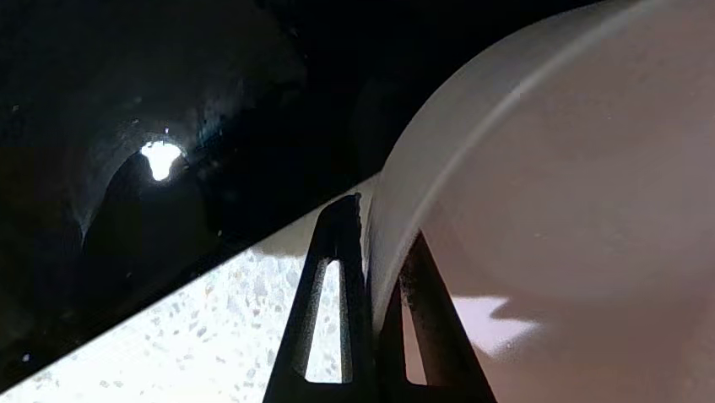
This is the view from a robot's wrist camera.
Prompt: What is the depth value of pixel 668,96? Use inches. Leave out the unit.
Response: 5.6

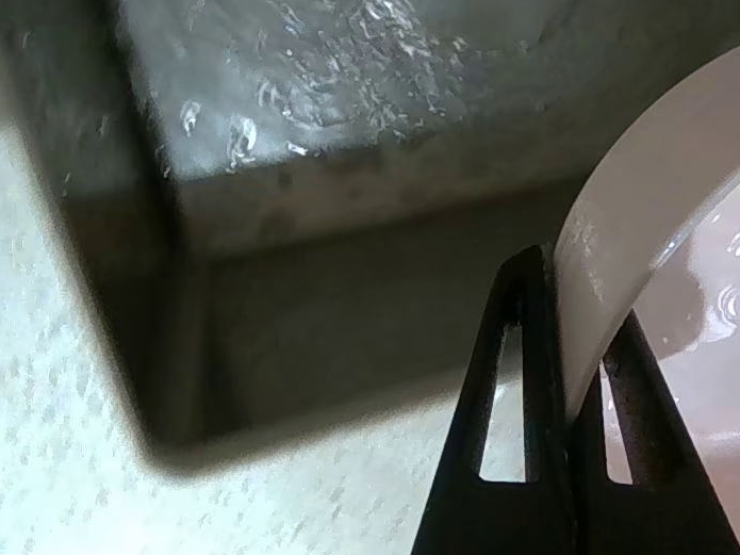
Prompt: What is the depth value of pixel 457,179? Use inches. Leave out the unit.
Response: 19.0

